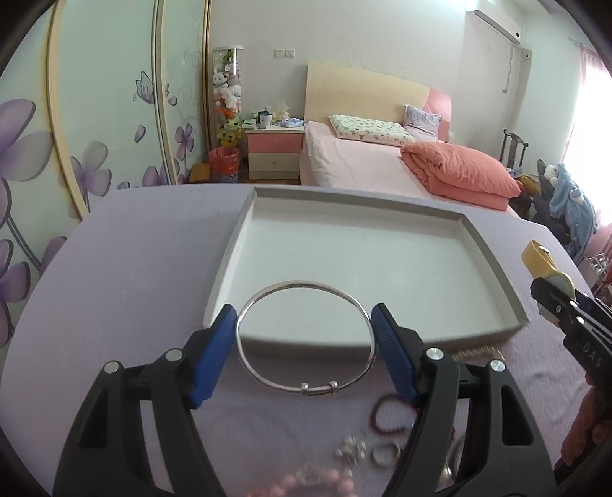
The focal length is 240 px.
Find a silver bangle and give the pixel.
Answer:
[306, 386]

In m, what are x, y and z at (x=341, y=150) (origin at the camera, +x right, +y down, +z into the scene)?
(0.234, -0.643, 1.410)

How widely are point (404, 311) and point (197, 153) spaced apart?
1.971 m

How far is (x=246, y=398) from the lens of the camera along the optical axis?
0.481 feet

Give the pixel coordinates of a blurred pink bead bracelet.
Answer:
(318,482)

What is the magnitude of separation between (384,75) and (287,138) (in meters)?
1.092

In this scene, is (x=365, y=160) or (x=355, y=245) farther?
(x=365, y=160)

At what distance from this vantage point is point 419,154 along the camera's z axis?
4.092 feet

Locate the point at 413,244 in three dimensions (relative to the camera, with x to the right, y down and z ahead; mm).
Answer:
(147, -8, 294)

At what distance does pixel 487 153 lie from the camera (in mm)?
2113

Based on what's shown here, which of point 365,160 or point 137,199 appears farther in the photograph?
point 365,160

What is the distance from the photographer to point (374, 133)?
155.6 centimetres

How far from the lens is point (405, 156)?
1.390 meters

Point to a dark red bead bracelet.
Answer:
(386, 417)

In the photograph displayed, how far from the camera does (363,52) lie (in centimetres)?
147.9

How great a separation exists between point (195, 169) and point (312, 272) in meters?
1.712

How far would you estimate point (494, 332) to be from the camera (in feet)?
0.518

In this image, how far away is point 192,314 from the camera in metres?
0.196

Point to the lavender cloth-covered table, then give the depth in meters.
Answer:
(134,268), 0.226 meters

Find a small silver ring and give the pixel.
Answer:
(386,453)

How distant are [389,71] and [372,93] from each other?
308 mm

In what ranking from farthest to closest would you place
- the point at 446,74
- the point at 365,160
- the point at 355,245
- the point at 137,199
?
1. the point at 446,74
2. the point at 365,160
3. the point at 137,199
4. the point at 355,245
